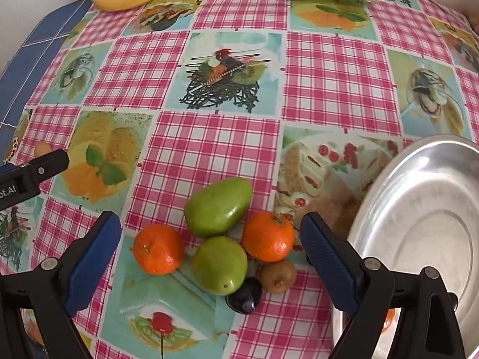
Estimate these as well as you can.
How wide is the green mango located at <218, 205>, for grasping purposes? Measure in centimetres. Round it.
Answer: About 4cm across.
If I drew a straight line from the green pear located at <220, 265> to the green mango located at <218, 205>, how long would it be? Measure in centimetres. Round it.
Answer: 4cm
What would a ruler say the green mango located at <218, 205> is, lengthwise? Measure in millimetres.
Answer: Around 53mm long.
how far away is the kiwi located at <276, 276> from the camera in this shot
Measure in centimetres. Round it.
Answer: I'd estimate 14cm.
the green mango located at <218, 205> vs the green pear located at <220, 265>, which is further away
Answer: The green mango is deeper.
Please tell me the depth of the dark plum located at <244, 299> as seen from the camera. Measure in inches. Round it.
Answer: I'd say 6in.
